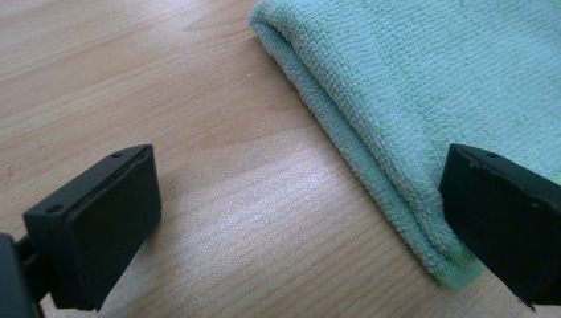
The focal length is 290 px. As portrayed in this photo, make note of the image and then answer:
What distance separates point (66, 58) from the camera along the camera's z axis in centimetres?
11.7

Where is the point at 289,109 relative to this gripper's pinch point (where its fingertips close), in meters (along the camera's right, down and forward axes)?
(-0.001, -0.015, 0.006)

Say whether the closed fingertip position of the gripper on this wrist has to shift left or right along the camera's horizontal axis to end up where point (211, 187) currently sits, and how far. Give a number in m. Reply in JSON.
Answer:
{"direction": "left", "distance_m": 0.029}

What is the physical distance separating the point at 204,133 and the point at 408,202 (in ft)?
0.24

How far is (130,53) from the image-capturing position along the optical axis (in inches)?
4.72

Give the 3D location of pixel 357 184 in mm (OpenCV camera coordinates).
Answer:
(28, 9, 103)

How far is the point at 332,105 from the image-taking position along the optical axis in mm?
96

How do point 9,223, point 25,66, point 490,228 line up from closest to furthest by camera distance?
point 490,228 < point 9,223 < point 25,66

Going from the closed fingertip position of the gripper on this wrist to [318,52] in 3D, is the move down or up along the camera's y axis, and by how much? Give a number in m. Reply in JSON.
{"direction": "up", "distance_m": 0.029}

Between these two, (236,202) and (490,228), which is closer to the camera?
(490,228)

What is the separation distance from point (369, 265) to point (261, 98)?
0.07m

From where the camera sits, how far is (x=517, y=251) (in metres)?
0.06

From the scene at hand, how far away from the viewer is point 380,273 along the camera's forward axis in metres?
0.09

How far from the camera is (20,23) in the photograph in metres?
0.12

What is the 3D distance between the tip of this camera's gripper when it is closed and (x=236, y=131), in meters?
0.02

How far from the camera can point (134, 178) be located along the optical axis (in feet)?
0.23

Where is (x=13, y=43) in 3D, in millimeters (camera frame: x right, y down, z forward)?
(-110, -48, 118)

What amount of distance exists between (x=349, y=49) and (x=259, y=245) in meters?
0.07

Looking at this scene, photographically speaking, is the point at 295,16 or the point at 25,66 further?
the point at 25,66

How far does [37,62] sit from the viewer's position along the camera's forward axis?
0.12 meters

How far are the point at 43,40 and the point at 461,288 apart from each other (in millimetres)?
182

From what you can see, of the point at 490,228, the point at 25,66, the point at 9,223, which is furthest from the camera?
the point at 25,66

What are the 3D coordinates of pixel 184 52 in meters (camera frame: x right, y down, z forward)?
(-0.041, -0.046, 0.122)

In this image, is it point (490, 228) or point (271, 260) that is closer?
point (490, 228)

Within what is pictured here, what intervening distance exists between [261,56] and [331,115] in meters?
0.05

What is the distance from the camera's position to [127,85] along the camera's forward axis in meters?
0.11

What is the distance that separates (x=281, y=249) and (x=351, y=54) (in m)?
0.07
